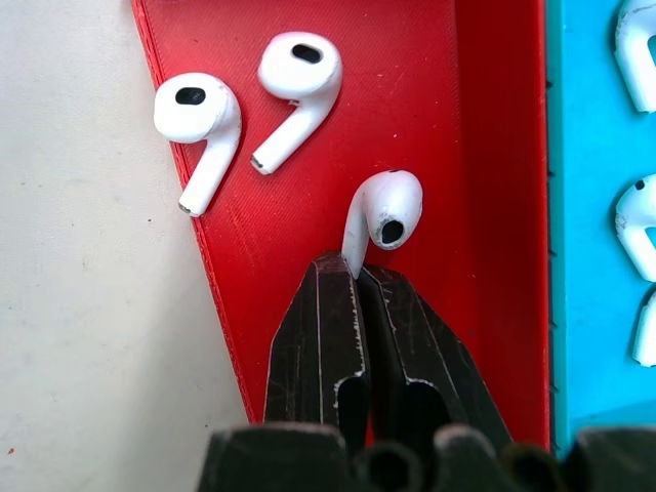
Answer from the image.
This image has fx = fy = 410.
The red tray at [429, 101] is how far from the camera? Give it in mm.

97

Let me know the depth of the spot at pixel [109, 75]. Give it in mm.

88

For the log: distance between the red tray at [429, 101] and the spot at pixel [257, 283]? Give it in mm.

61

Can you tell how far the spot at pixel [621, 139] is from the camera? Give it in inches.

4.0

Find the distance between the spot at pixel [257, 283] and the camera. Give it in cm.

10.1

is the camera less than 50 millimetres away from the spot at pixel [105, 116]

No.

